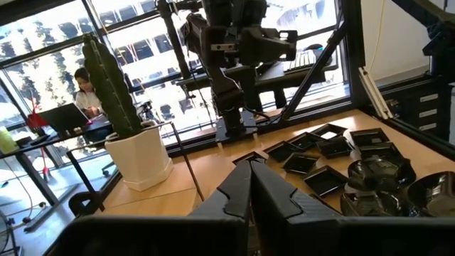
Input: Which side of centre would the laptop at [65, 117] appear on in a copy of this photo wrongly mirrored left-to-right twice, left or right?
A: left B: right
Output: A
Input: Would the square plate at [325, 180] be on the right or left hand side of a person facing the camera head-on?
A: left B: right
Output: A
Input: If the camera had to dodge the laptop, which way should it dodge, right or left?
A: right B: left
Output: A
